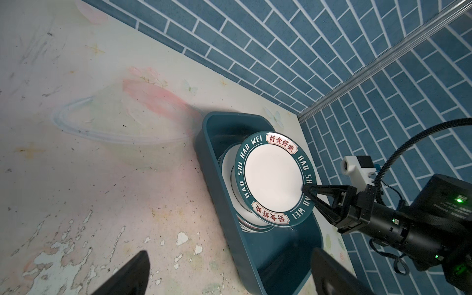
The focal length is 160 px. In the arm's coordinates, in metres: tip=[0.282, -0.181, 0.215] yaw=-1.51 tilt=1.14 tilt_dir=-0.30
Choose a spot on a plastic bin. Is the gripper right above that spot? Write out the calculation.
Plastic bin: at (209, 163)
Where the gripper would land: (139, 265)
Offset right in the picture ≈ 0.070 m
Offset up in the picture ≈ 0.154 m
Picture right, in the arm's axes = (cos(yaw), sin(yaw)) = (cos(-1.51), sin(-1.51)) = (0.061, -0.998)
Picture up, in the arm's axes = (-sin(yaw), cos(yaw)) = (0.998, 0.061)
Move = offset right * picture right + offset up * picture up = 0.070 * (0.061, -0.998) + 0.154 * (0.998, 0.061) = (0.158, -0.060) m
Target = tip + move = (0.282, -0.181) + (0.158, -0.060) = (0.440, -0.241) m
Length of the move = sqrt(0.158^2 + (-0.060)^2) = 0.169 m
Lined up (within 0.02 m)? 0.169 >= 0.02, so no
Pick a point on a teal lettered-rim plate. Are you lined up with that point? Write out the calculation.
Teal lettered-rim plate: at (274, 179)
Where the gripper would land: (139, 265)
Offset right in the picture ≈ 0.192 m
Offset up in the picture ≈ 0.139 m
Picture right, in the arm's axes = (cos(yaw), sin(yaw)) = (cos(-1.51), sin(-1.51)) = (0.061, -0.998)
Picture up, in the arm's axes = (-sin(yaw), cos(yaw)) = (0.998, 0.061)
Move = offset right * picture right + offset up * picture up = 0.192 * (0.061, -0.998) + 0.139 * (0.998, 0.061) = (0.150, -0.183) m
Target = tip + move = (0.282, -0.181) + (0.150, -0.183) = (0.432, -0.364) m
Length of the move = sqrt(0.150^2 + (-0.183)^2) = 0.237 m
Lined up (within 0.02 m)? 0.237 >= 0.02, so no
